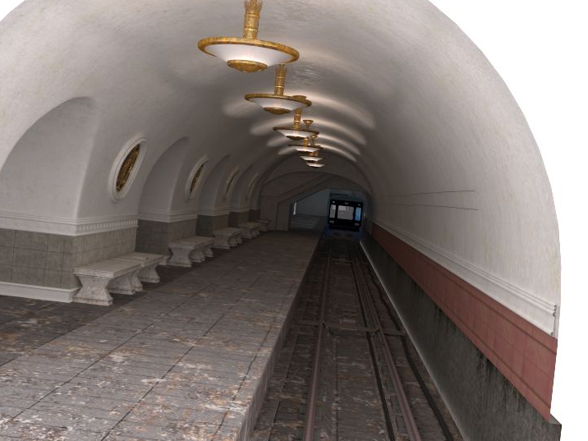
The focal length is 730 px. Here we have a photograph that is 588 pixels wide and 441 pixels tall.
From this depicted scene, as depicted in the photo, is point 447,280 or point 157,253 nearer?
point 447,280

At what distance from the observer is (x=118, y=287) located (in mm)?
11860

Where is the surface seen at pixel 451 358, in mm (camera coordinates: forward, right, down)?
(11108, 2369, 2079)

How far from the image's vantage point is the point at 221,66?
11382mm

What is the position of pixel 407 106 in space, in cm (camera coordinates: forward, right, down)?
(1053, 164, -165)

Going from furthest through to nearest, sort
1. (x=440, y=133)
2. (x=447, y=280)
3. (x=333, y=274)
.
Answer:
(x=333, y=274)
(x=447, y=280)
(x=440, y=133)

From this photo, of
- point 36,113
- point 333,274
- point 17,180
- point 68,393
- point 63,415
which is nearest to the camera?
point 63,415

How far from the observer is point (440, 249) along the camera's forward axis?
1243cm

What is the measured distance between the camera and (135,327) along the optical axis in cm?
932

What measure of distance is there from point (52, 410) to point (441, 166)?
23.1 feet

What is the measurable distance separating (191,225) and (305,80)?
7.07 m

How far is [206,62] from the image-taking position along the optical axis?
10.9 meters

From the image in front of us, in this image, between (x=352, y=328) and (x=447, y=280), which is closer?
(x=447, y=280)

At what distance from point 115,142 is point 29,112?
10.7 ft

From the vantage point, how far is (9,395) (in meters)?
6.02

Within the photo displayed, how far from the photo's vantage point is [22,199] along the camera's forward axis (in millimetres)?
10553

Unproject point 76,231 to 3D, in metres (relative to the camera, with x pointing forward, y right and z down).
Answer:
(10.59, -3.18, 0.17)

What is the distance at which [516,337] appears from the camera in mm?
7125

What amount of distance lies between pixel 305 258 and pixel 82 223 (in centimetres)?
1202

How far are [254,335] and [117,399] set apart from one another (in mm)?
3518

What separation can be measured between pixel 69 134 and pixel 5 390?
15.8 ft

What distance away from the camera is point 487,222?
8621 millimetres

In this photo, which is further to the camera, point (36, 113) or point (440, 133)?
point (440, 133)
